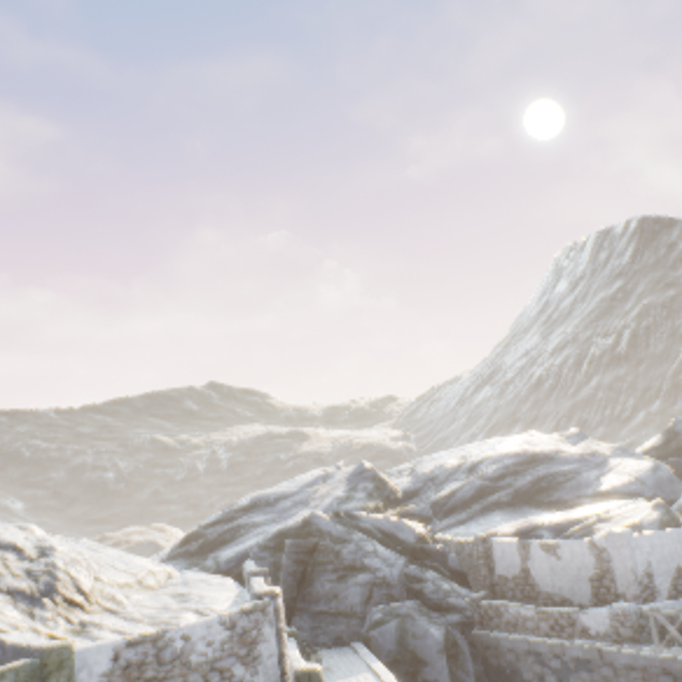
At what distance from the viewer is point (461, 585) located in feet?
99.9

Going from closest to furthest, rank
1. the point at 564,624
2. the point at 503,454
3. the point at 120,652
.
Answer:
1. the point at 120,652
2. the point at 564,624
3. the point at 503,454

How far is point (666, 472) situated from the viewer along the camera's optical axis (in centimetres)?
3945

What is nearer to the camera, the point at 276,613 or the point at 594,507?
the point at 276,613

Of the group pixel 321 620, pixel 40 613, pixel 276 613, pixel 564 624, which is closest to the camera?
pixel 276 613

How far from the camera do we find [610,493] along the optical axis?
121 feet

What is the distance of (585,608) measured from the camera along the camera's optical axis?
25.2 meters

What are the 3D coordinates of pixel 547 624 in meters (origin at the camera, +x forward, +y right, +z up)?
(25.28, 6.92, -9.44)

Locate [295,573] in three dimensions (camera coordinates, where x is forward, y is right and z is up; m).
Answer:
(30.49, -1.75, -9.28)

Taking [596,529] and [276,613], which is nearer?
[276,613]

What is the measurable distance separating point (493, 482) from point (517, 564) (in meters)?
12.0

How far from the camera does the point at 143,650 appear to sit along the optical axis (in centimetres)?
1782

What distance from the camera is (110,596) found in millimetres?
25681

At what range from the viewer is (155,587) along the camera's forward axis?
30.7 meters

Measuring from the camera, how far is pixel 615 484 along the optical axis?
37948mm

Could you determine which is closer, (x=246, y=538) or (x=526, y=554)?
(x=526, y=554)

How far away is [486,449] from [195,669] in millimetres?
28336

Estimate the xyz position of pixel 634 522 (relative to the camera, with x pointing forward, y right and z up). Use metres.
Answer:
(29.11, 11.39, -7.02)

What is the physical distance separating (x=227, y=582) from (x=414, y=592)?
7.40 m

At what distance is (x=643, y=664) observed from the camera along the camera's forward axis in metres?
21.9

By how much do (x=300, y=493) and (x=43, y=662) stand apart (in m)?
23.5

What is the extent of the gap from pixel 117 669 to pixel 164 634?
51.4 inches

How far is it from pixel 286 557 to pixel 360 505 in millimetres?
6497
